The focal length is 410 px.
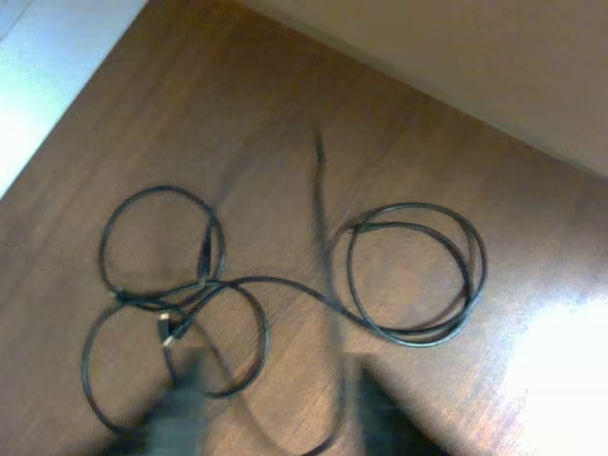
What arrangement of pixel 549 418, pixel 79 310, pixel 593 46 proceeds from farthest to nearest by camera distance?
1. pixel 79 310
2. pixel 549 418
3. pixel 593 46

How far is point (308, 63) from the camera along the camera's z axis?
52.7 cm

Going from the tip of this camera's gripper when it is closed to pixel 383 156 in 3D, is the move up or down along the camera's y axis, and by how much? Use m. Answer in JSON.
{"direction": "up", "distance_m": 0.118}

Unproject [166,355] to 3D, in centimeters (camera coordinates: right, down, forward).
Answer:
(-16.1, 14.9, 47.1)

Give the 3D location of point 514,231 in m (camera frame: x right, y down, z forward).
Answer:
(0.226, 0.003, 0.453)

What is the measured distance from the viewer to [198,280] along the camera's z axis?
0.485 metres

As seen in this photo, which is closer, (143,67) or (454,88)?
(454,88)

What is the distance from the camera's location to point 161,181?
20.44 inches

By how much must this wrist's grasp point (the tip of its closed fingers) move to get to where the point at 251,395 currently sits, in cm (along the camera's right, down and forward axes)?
(-5.3, 15.1, 35.6)

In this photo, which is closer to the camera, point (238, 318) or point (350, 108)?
point (238, 318)

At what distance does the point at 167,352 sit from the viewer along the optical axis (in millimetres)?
472

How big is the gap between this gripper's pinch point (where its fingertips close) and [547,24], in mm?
369

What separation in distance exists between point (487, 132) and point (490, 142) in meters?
0.013

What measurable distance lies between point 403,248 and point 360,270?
5.3cm

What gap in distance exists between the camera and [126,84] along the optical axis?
1.830 feet

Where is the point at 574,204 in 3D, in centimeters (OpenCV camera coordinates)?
(28.7, -2.5, 45.1)

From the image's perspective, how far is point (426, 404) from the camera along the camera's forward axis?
16.81 inches

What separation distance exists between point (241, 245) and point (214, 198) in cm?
7.0

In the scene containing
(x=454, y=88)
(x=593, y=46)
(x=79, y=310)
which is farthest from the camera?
(x=79, y=310)

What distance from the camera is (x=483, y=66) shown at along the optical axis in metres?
0.412

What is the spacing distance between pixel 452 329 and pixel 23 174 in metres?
0.587

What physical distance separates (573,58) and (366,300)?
0.289m

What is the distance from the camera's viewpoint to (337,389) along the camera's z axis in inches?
17.35

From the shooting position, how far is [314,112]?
512 millimetres

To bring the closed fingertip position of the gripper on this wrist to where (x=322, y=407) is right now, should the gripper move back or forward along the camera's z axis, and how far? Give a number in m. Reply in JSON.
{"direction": "forward", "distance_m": 0.344}

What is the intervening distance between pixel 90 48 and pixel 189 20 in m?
0.141
